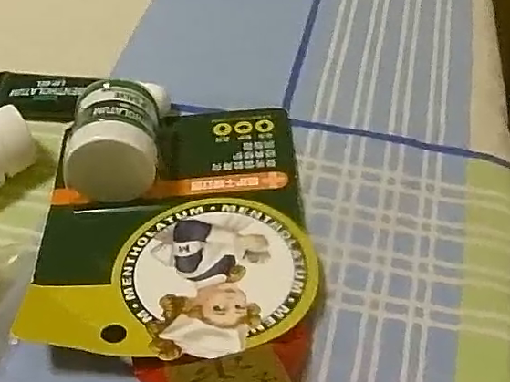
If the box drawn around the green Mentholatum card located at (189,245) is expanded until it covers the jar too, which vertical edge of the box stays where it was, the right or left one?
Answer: right
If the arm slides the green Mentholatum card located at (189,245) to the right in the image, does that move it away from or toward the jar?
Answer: away from
